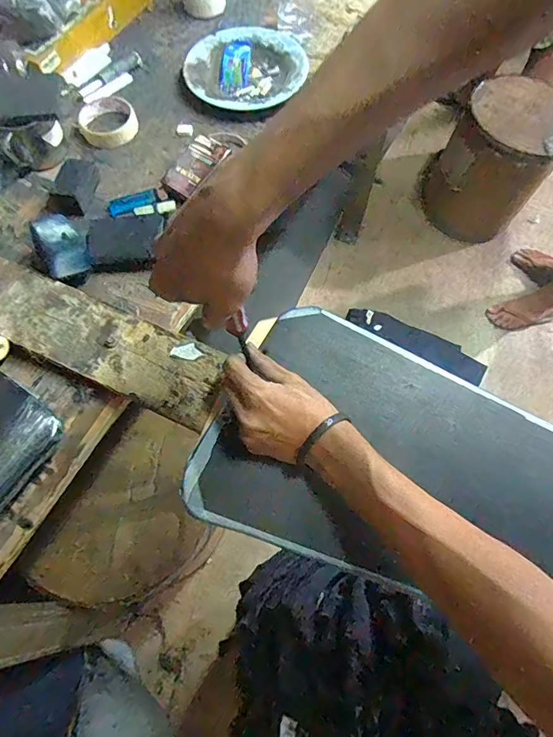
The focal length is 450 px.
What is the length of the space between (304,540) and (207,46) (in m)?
0.781

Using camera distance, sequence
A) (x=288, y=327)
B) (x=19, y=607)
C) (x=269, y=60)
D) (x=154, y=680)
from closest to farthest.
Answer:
(x=288, y=327), (x=19, y=607), (x=269, y=60), (x=154, y=680)

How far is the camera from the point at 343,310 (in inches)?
63.65

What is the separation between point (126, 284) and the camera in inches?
22.67

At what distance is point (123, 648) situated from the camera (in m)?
1.057

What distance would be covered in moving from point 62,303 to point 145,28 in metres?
0.583

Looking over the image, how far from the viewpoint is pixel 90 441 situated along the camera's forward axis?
486 millimetres

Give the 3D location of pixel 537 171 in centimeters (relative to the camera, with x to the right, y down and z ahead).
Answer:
(82.0, -61.9, 139.9)

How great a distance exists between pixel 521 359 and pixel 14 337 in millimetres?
1506

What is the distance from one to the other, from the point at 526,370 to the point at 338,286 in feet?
2.267

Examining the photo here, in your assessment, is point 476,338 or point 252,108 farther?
point 476,338

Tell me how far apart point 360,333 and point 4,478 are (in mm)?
396

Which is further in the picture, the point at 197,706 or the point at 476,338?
the point at 476,338

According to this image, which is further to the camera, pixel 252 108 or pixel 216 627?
pixel 216 627

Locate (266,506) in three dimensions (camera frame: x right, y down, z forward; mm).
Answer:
(-10, 135, 434)

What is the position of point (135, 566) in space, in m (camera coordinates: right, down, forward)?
(-0.276, 0.390, 0.875)

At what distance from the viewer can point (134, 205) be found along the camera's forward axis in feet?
2.041

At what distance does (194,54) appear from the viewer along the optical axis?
728mm

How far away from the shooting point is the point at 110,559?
84.9 cm

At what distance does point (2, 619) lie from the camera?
62.2 centimetres

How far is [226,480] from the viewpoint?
17.37 inches

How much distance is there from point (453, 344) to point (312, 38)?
3.382ft

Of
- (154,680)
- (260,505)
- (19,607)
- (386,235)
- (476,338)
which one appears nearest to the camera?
(260,505)
